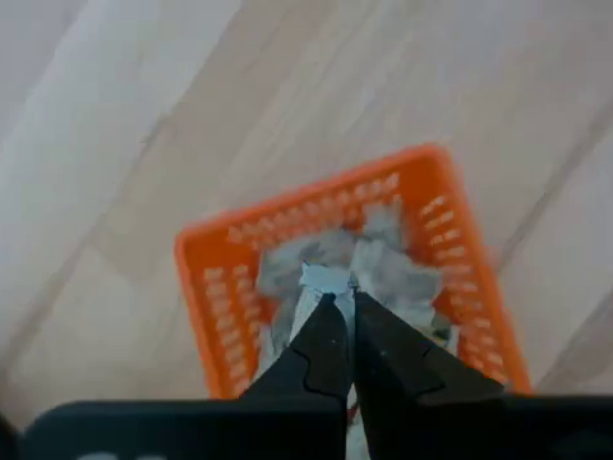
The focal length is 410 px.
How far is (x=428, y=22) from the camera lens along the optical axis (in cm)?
21.1

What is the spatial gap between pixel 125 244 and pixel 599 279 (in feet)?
0.800

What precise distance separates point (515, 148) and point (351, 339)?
6.18 inches

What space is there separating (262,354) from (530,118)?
171 mm

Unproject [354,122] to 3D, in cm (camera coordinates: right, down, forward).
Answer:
(2.5, -5.6, 21.6)

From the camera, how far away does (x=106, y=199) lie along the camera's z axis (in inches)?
9.53

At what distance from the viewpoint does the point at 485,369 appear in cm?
17.0

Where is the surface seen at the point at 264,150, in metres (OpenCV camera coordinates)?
(-0.022, -0.043, 0.224)

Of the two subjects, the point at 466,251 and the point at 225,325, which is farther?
the point at 225,325

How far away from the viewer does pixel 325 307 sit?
0.096m

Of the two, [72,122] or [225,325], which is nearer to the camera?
[225,325]

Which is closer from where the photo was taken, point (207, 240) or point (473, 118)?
point (207, 240)

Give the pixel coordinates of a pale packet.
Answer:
(319, 284)

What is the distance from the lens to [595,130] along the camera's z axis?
19.2 cm

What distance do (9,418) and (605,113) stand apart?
0.365 meters

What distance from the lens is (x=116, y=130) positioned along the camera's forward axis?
24.4cm

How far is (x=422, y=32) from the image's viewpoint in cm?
21.2

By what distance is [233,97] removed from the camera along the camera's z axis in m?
0.230
